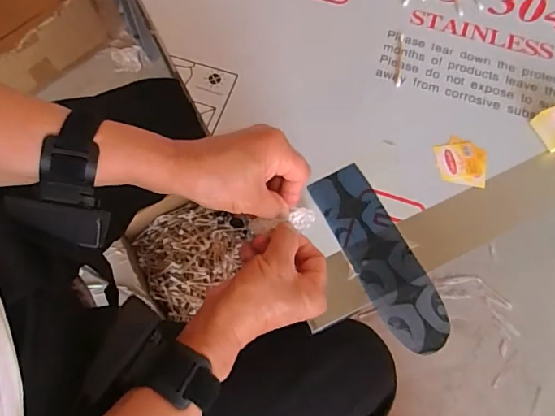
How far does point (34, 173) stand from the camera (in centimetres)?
30.2

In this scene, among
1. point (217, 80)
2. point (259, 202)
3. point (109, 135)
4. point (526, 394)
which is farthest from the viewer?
point (526, 394)

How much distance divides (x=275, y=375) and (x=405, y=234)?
0.187 m

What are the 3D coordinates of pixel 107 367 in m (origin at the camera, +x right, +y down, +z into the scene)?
(-0.117, 0.110, 0.308)

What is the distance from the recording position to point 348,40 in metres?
0.533

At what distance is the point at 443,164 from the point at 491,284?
1.707 ft

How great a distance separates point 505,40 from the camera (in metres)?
0.545

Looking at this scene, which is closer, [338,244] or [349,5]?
[338,244]

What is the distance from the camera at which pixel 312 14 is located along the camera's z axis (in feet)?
1.803

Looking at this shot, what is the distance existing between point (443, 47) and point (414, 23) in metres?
0.045

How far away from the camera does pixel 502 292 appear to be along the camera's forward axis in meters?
0.903

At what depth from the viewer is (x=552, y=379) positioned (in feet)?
2.808

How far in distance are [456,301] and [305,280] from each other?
0.640 meters

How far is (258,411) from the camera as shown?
388mm

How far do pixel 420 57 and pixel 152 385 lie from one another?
1.477 ft

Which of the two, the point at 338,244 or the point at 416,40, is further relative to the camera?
the point at 416,40

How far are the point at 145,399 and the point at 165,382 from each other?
0.051 ft

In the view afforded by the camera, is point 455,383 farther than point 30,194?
Yes

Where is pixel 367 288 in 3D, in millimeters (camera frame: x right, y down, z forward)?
(86, 77, 439)

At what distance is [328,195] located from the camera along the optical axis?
47.0cm

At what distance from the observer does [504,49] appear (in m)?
0.540

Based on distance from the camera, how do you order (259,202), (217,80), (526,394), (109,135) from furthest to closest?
(526,394) → (217,80) → (259,202) → (109,135)

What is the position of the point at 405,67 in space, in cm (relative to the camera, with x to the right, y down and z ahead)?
(14.7, -16.1, 52.9)
